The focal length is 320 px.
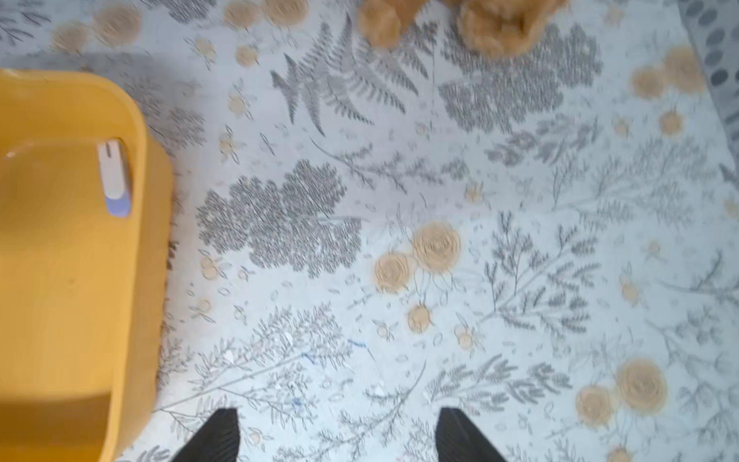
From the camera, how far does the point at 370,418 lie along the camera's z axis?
23.6 centimetres

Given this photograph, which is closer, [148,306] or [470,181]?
[148,306]

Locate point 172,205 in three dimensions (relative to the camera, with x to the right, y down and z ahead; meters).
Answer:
(-0.158, -0.019, 0.244)

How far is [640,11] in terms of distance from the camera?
13.10 inches

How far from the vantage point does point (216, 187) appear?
0.252 meters

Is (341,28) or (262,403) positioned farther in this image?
(341,28)

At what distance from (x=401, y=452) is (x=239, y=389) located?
12.5cm

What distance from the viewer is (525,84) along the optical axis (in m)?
0.304

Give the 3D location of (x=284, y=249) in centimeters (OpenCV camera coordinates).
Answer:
(-6.8, 1.4, 25.0)

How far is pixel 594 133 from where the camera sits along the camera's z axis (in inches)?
11.92

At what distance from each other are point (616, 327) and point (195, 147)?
36.2 cm

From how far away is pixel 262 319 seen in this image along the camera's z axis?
23.8 cm

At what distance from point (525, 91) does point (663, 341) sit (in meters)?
0.216

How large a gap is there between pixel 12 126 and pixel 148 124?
0.092 m

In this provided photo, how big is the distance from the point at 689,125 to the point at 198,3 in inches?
17.42

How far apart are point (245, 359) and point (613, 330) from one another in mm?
284

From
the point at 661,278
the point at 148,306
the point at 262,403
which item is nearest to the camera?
the point at 148,306

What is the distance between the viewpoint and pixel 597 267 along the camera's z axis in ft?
0.919

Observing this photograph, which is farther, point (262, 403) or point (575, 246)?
point (575, 246)

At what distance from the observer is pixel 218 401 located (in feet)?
0.734

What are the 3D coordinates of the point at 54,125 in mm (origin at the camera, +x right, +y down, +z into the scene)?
(-243, -76, 227)

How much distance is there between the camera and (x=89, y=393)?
0.211m

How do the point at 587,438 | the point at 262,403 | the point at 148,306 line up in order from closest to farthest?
the point at 148,306 < the point at 262,403 < the point at 587,438
